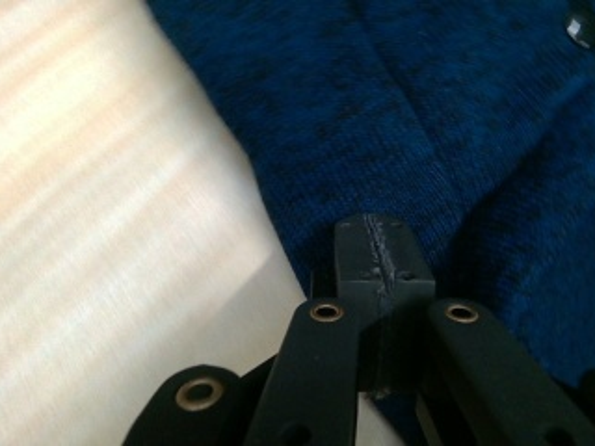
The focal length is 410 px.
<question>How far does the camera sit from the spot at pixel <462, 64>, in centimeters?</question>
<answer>Around 10.3 centimeters.</answer>
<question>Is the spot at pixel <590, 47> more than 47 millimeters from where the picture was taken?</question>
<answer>Yes.</answer>
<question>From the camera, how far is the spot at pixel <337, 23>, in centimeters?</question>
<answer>Around 11.0 centimeters.</answer>
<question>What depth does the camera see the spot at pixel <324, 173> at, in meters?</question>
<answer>Around 0.095 meters.</answer>
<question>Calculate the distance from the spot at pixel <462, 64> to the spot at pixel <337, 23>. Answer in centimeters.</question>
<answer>Around 3.6 centimeters.</answer>
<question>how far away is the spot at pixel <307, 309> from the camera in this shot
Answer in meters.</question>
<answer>Around 0.073 meters.</answer>
